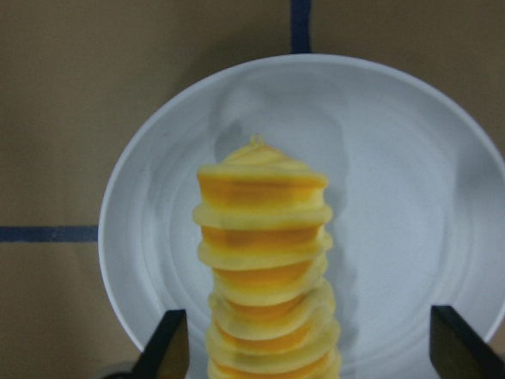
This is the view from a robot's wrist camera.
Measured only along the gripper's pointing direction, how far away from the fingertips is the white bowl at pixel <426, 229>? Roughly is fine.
approximately 2 inches
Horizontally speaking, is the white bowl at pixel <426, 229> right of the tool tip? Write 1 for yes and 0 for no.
1
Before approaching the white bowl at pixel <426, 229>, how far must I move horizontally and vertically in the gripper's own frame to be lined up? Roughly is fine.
right by 3 inches; up by 1 inch
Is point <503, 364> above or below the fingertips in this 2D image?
below
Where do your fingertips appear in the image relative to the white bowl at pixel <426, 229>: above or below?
below
